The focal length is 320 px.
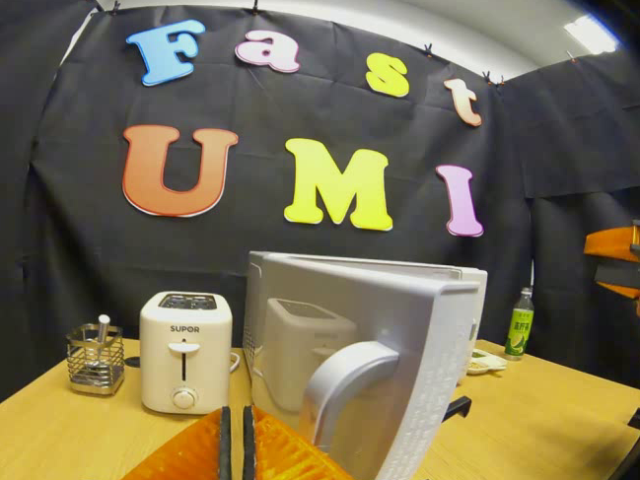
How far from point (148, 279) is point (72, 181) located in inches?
14.09

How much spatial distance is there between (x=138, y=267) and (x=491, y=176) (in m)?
1.289

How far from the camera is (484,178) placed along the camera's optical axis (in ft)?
3.655

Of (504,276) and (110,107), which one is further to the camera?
(504,276)

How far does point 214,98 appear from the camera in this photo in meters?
0.804

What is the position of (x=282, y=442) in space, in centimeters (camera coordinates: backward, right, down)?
(-9.7, -1.0, 8.7)

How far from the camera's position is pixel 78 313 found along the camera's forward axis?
58.9 centimetres

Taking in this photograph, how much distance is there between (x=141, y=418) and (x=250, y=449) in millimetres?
313

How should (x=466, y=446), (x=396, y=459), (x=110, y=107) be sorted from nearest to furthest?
(x=396, y=459) < (x=466, y=446) < (x=110, y=107)

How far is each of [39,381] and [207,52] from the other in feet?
3.535

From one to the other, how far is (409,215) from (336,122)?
0.395 meters

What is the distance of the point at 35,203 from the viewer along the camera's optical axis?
54.0 cm

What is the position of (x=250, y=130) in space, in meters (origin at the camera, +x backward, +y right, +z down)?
(-0.834, -0.179, -0.357)

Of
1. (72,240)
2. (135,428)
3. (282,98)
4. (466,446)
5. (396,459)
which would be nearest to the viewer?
(396,459)

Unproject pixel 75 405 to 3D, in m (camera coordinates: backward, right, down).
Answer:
(-0.256, -0.301, 0.238)

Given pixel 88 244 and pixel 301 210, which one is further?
pixel 301 210

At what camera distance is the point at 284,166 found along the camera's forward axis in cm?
85.5

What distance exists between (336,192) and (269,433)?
83.8 cm

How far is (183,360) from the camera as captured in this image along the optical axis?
0.316 metres

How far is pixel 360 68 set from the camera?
99.8 centimetres

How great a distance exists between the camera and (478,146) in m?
1.138

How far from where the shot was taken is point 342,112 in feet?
3.120
